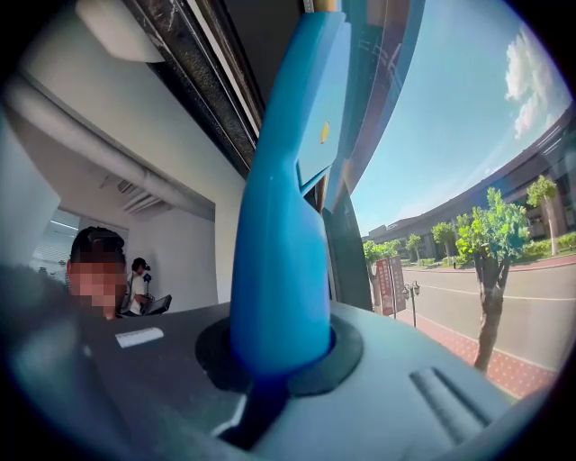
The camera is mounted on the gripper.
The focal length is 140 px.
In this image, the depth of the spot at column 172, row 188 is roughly 703 millimeters.
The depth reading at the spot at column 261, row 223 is 55 millimeters.
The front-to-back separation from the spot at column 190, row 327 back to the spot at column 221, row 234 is 415 millimeters.
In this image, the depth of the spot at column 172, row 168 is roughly 276 millimeters.
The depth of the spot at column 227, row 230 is 467 millimeters.
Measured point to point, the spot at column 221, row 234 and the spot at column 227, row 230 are 27 millimeters apart.
